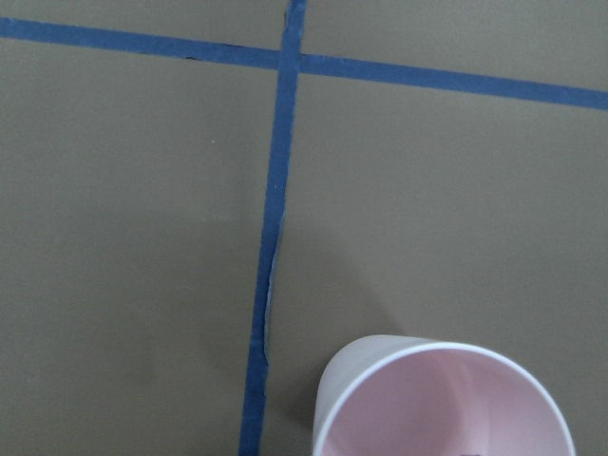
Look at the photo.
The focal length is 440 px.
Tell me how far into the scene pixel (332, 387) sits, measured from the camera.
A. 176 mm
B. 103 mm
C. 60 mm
A.
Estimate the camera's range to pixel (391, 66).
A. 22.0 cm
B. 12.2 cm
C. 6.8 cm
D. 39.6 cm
A.
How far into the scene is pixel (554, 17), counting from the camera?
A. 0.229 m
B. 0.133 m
A.
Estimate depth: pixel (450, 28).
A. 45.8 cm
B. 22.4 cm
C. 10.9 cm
B.
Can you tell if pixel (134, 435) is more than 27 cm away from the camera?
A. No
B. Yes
A.
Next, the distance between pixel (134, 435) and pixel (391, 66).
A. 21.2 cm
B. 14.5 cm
A.
